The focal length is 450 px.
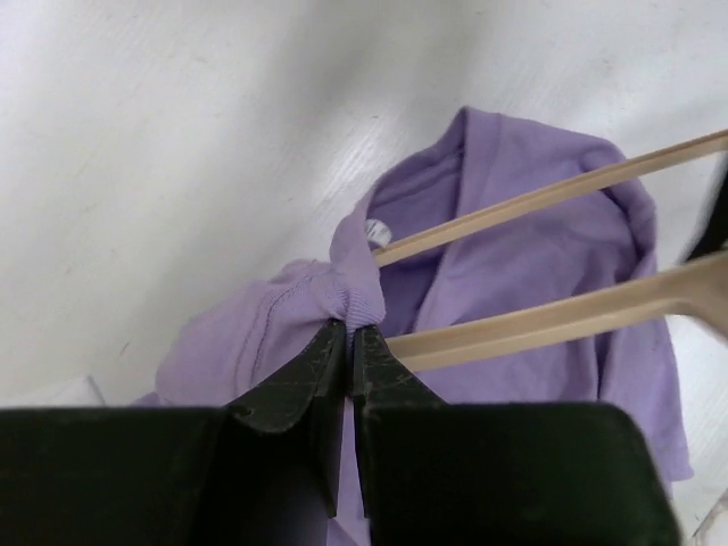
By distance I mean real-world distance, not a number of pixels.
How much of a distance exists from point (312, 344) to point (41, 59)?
1.040 ft

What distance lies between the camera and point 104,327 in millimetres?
307

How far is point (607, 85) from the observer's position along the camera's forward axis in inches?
12.03

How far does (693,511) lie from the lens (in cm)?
32.9

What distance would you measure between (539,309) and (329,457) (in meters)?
0.089

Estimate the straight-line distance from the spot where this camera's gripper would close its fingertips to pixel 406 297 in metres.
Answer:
0.131

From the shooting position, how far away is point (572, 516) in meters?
0.029

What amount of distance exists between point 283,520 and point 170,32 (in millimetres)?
331

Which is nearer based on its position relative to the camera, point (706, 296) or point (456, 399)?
point (706, 296)

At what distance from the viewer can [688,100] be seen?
0.308m

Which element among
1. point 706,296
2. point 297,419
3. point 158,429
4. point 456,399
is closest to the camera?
point 158,429

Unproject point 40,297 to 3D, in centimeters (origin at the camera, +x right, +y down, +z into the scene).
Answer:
(-22.6, 1.2, 30.4)

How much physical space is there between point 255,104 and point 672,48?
0.291 metres

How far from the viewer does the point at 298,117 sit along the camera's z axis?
30.1cm

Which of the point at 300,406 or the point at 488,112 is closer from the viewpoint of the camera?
the point at 300,406

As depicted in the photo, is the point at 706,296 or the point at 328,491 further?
the point at 706,296

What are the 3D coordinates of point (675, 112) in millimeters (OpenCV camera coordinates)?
(216, -117, 308)

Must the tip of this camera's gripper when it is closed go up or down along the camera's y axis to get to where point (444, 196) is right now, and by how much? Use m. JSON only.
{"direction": "up", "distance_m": 0.071}

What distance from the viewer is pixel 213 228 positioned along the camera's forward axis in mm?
304

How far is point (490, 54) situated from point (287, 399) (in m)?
0.299

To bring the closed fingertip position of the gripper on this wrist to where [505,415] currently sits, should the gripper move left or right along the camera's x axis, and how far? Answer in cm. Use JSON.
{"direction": "right", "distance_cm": 1.6}

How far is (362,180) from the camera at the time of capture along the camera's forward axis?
12.01 inches

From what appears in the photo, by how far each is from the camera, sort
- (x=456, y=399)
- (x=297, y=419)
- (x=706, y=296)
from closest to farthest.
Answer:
(x=297, y=419) < (x=706, y=296) < (x=456, y=399)

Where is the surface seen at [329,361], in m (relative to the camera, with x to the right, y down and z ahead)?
(-0.009, 0.019, 0.104)

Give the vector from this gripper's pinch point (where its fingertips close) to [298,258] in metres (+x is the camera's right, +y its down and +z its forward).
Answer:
(-0.041, -0.030, 0.157)

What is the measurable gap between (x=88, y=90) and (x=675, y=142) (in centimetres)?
40.6

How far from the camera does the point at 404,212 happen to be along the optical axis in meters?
0.291
